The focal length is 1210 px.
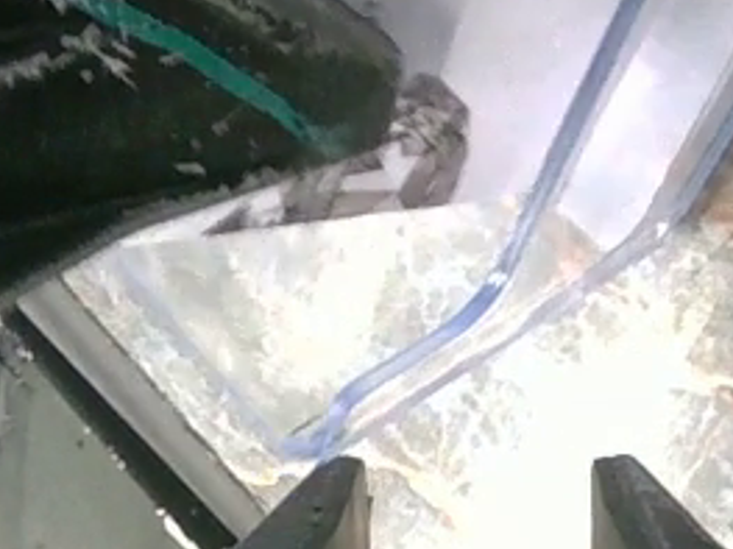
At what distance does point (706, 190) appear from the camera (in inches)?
5.87

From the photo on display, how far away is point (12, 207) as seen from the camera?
0.11m

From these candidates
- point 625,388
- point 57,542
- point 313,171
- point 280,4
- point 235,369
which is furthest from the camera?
point 57,542

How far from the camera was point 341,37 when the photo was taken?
111 millimetres

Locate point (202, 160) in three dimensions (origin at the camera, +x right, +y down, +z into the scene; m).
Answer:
(-0.015, -0.010, 0.113)

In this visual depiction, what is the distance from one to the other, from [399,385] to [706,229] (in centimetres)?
7.5

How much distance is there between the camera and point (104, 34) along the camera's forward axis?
0.10 metres

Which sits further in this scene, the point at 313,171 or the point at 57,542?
the point at 57,542

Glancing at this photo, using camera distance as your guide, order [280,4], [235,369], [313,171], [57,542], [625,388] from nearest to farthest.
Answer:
1. [280,4]
2. [313,171]
3. [625,388]
4. [235,369]
5. [57,542]

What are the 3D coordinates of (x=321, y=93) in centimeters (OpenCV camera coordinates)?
(-0.4, -1.7, 11.4)

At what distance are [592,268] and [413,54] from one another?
5.5cm

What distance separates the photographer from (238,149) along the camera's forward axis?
0.375 ft

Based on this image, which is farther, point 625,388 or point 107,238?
point 625,388

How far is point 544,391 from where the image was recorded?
0.18 m

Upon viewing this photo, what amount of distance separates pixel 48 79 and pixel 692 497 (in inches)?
4.38

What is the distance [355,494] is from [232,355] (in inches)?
4.73

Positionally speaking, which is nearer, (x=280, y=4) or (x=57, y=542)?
(x=280, y=4)

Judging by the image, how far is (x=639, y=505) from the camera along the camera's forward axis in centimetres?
11.8

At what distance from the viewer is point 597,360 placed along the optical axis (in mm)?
173

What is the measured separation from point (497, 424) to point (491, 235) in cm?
3.4

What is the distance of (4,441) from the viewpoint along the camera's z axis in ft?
1.14

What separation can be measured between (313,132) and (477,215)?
0.07 metres

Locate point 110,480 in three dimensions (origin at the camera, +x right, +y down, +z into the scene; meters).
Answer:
(-0.064, 0.052, 0.309)
